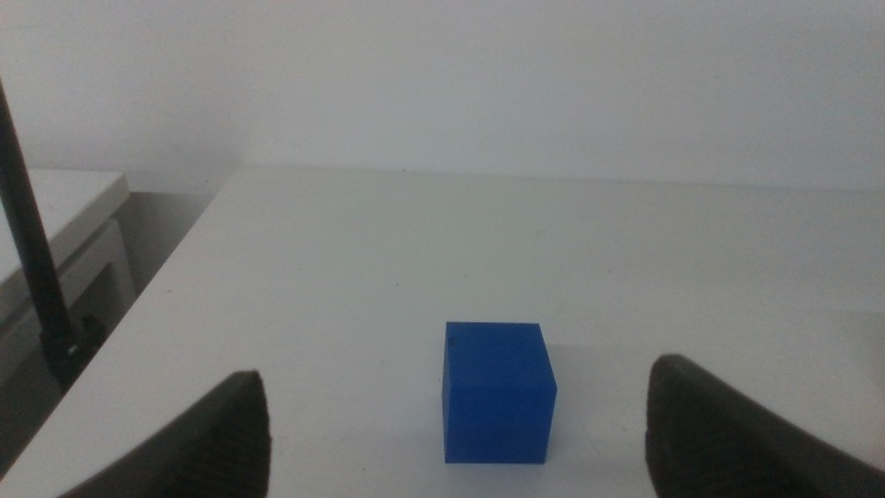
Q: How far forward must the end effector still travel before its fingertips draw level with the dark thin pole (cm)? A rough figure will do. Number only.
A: 30
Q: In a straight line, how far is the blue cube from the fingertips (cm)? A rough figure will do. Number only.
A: 17
